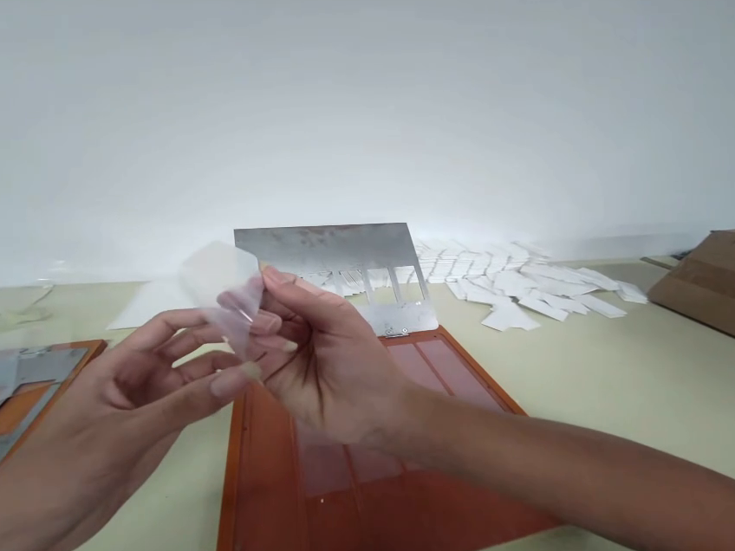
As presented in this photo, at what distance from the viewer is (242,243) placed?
1.315 feet

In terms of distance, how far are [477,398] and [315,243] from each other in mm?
343

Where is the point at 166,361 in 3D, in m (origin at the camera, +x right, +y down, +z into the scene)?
(-0.125, 0.071, 0.154)

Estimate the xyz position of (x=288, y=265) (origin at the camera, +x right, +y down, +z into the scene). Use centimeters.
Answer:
(-12.1, -2.0, 40.5)

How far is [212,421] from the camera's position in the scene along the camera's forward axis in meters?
0.274

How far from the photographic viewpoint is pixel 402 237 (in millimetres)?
471

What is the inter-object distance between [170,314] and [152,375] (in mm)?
47

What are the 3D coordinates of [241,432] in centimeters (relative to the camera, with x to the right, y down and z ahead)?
(-12.3, 20.4, 24.7)

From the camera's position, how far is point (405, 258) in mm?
458

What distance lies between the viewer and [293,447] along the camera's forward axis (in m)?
0.237

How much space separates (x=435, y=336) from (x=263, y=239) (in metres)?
0.326

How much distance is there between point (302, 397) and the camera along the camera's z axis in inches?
5.28

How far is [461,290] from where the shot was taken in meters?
0.574

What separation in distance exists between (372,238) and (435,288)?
21.9 centimetres

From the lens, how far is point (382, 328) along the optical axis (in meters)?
0.408

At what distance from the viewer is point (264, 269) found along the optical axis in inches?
5.74
